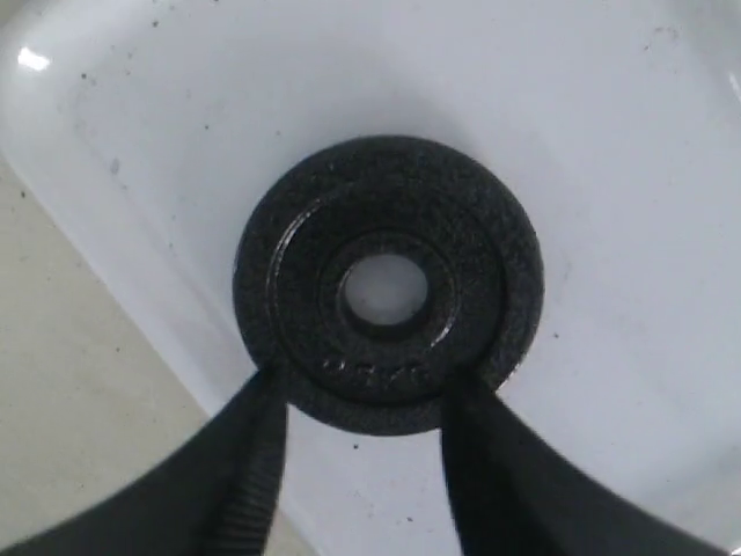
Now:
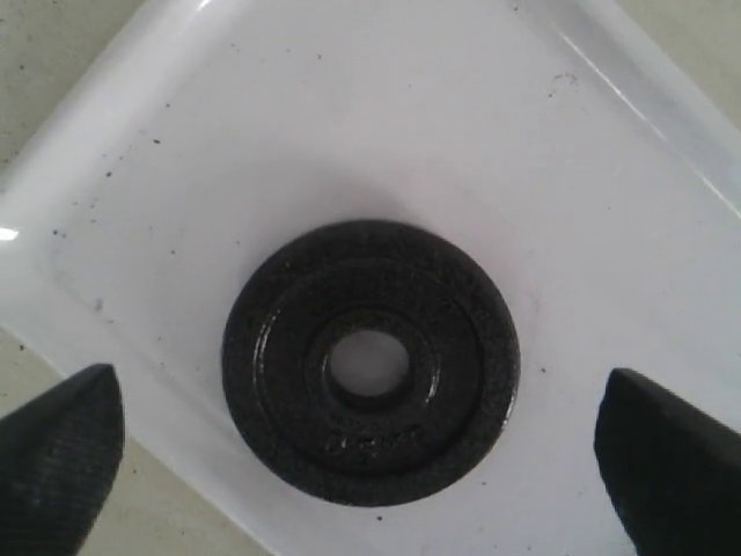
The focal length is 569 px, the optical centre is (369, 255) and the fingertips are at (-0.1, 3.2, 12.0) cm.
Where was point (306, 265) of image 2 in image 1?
[350, 172]
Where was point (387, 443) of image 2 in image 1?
[385, 373]
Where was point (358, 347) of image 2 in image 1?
[378, 272]
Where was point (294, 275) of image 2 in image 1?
[335, 179]
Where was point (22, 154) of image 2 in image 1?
out of view
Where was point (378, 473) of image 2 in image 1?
[369, 401]
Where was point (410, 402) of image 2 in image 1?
[421, 337]
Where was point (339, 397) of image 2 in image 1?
[348, 318]
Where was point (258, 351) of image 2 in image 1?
[278, 252]
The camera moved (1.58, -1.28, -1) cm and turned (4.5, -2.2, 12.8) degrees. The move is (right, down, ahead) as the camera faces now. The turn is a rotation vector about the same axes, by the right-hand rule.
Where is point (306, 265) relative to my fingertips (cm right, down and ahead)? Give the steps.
Match in image 1: (350, 172)
Lens distortion: small
Corrected for the turn = (350, 172) rotated by (-4.5, 2.2, -12.8) degrees = (359, 221)
Disparity in x = 359 - 306 = 53 px
Pixels from centre = 359 - 369 = -10 px
Depth = (focal length × move right - pixels from centre × move ahead) / disparity = (569 × 1.58 - (-10) × (-1)) / 53 = (899.02 - 10) / 53 = 889.02 / 53 = 16.8 cm
Right of the camera = (x - centre x) × depth / focal length = (306 - 369) × 16.8 / 569 = -1.9 cm
Down from the camera = (y - centre y) × depth / focal length = (265 - 255) × 16.8 / 569 = 0.3 cm
Offset = (right, down, depth) - fingertips = (-1.9, 0.3, 16.8) - (-0.1, 3.2, 12.0) = (-1.8, -2.9, 4.8) cm
Between the fingers? no
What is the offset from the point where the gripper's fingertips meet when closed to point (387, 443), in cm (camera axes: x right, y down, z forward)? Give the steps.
Match in image 1: (385, 373)
Lens distortion: small
Corrected for the turn = (385, 373) rotated by (-4.5, 2.2, -12.8) degrees = (439, 411)
Disparity in x = 439 - 387 = 52 px
Pixels from centre = 439 - 369 = 70 px
Depth = (focal length × move right - pixels from centre × move ahead) / disparity = (569 × 1.58 - 70 × (-1)) / 52 = (899.02 - (-70)) / 52 = 969.02 / 52 = 18.6 cm
Right of the camera = (x - centre x) × depth / focal length = (387 - 369) × 18.6 / 569 = 0.6 cm
Down from the camera = (y - centre y) × depth / focal length = (443 - 255) × 18.6 / 569 = 6.1 cm
Offset = (right, down, depth) - fingertips = (0.6, 6.1, 18.6) - (-0.1, 3.2, 12.0) = (0.7, 2.9, 6.6) cm
Between the fingers? no
